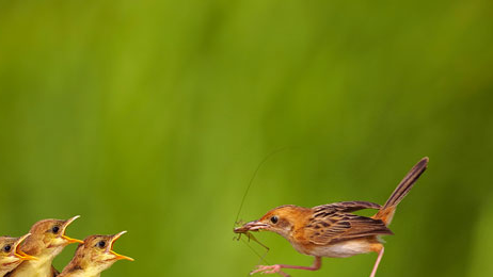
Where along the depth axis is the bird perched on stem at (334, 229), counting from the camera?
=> About 544 mm
